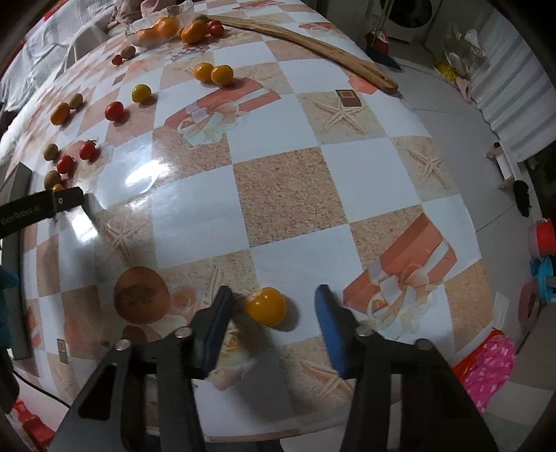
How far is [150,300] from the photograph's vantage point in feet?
0.414

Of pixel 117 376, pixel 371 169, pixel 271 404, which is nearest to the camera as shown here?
pixel 117 376

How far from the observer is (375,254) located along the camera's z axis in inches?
5.13

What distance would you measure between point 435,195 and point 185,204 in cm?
19.7

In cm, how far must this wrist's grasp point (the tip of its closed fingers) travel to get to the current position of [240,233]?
4.5

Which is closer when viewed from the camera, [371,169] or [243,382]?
[243,382]

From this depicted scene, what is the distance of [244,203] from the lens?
141 millimetres

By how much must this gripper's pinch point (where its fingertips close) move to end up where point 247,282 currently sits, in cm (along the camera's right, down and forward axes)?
(-1.6, -0.9, 0.0)

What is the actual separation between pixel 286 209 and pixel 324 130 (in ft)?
0.248

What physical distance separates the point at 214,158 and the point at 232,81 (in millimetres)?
97

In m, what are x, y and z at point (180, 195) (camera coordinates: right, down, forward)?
(-0.066, -0.030, 0.142)

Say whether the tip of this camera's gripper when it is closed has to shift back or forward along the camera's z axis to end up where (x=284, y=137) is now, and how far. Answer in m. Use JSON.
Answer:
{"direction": "forward", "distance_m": 0.022}

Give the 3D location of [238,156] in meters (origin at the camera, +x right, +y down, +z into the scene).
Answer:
(-0.025, -0.059, 0.148)

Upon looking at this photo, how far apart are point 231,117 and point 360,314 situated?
0.580 ft

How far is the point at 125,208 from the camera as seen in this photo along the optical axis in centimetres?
14.1

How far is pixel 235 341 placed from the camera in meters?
0.119

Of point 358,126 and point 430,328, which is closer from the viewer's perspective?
point 430,328

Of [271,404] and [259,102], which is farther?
[259,102]

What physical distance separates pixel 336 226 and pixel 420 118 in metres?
0.162

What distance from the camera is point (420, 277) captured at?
0.407 feet

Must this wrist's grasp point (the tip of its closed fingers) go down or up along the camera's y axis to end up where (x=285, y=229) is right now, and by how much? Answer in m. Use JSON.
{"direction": "up", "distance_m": 0.041}

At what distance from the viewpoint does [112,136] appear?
0.517 feet

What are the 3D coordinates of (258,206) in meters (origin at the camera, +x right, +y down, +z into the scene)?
(-0.009, -0.021, 0.140)

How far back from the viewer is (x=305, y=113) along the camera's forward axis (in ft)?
0.513

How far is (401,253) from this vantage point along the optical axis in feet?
0.423

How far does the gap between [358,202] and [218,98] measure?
152 millimetres

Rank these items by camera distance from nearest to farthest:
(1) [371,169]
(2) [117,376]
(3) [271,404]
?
(2) [117,376] → (3) [271,404] → (1) [371,169]
